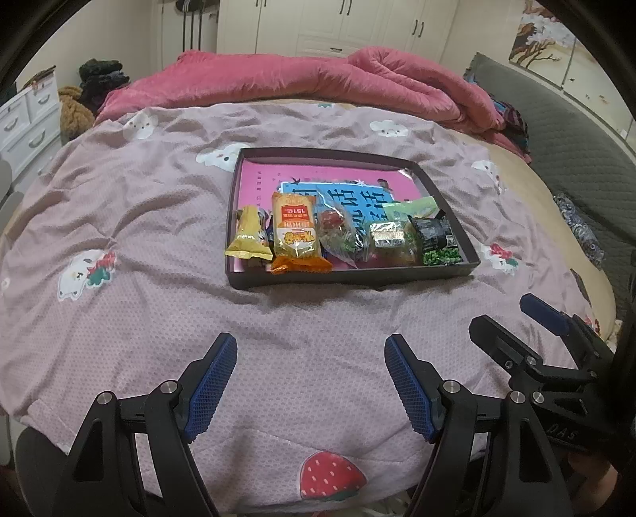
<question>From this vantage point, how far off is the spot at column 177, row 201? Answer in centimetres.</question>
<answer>27.2 centimeters</answer>
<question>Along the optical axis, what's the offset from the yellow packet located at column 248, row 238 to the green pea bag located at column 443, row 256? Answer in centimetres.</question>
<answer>4.6 centimeters</answer>
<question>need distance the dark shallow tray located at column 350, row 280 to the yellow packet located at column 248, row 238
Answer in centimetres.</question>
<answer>10.4 centimeters</answer>
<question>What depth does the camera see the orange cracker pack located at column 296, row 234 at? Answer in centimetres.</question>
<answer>20.9 centimeters</answer>
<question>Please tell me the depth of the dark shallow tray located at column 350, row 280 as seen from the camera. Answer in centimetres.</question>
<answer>23.6 centimeters</answer>
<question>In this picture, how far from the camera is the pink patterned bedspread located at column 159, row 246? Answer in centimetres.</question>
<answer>23.5 centimeters</answer>
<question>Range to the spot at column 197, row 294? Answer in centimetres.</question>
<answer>20.6 centimeters</answer>
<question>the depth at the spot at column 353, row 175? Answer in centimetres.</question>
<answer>36.6 centimeters</answer>
